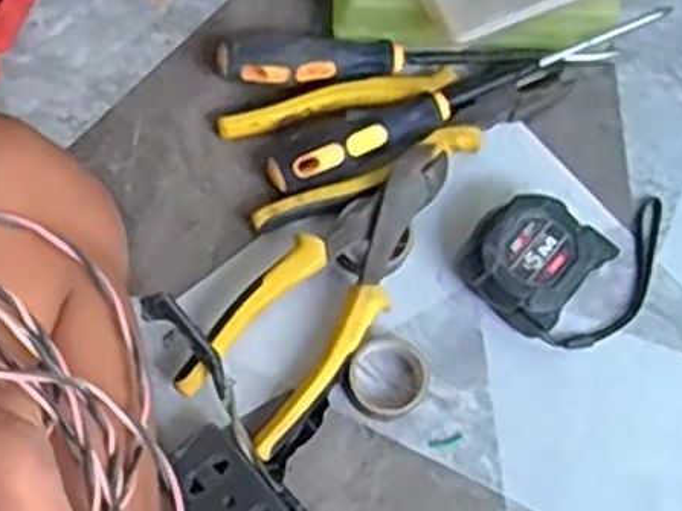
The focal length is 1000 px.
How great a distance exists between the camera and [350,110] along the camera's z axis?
1.998 feet

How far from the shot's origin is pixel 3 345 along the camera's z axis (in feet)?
1.331

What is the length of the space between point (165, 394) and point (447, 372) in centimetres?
16.1

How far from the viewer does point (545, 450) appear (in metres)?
0.568

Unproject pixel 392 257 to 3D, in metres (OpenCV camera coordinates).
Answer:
(0.029, 0.001, 0.574)

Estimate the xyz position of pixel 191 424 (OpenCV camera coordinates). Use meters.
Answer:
(-0.082, 0.093, 0.541)

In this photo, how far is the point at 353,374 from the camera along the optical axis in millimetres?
552

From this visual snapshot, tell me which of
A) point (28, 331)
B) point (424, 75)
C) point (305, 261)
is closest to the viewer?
point (28, 331)

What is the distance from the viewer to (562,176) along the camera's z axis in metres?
0.629

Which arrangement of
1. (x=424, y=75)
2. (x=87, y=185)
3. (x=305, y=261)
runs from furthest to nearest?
(x=424, y=75) → (x=305, y=261) → (x=87, y=185)

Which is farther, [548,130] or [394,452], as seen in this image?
[548,130]

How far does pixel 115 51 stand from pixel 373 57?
159 mm

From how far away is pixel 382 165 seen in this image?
1.940 feet

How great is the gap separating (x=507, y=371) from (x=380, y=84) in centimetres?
18.6

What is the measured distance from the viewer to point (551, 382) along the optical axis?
1.907ft

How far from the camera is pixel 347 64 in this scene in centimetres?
61.2

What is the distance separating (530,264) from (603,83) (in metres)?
0.149

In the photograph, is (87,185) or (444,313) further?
(444,313)

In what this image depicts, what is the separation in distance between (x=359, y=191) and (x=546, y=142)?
0.126 m

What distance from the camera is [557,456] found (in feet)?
1.864

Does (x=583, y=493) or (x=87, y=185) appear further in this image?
(x=583, y=493)

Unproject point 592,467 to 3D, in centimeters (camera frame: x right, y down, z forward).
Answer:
(13.8, 11.8, 57.0)

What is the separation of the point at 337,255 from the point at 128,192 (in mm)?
131
